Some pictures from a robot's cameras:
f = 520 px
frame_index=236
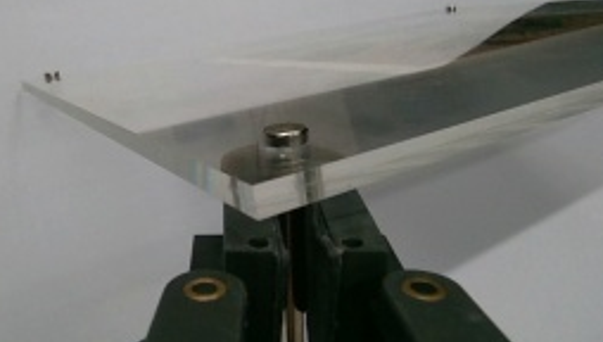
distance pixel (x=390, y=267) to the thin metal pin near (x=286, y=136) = 3 centimetres
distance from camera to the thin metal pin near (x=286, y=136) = 10 centimetres
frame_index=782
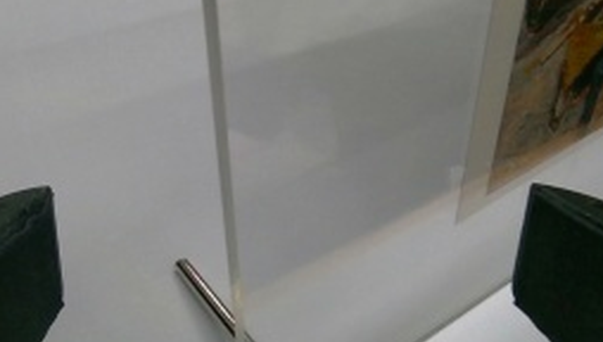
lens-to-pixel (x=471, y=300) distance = 20 centimetres
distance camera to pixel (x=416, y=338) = 18 centimetres
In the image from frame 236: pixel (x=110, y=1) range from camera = 36 centimetres
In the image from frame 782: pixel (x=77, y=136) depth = 23 centimetres
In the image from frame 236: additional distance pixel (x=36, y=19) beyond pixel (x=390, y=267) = 23 centimetres
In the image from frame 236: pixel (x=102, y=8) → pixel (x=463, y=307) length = 34 centimetres
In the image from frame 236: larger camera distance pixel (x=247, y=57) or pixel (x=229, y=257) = pixel (x=247, y=57)
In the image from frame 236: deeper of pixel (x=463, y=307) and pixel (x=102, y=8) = pixel (x=102, y=8)
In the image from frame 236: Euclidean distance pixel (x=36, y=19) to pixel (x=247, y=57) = 14 centimetres
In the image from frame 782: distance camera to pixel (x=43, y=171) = 21 centimetres
